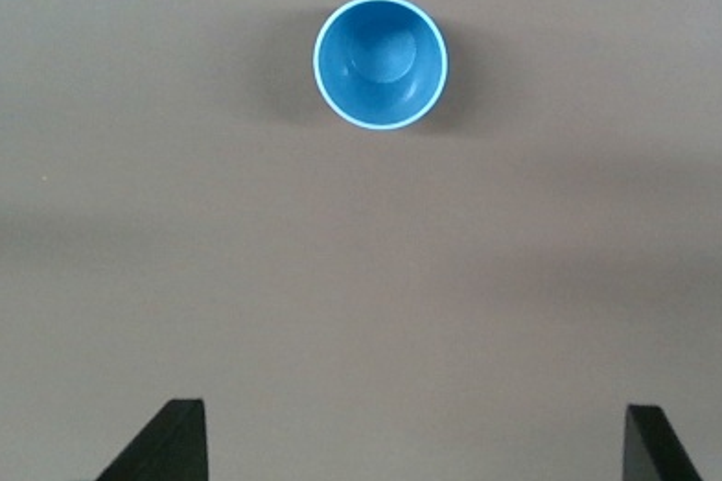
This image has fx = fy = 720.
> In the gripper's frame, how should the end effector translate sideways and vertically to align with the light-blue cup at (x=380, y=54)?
0.050 m left, then 0.094 m up
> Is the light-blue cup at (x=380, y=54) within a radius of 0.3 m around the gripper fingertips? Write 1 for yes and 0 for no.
0
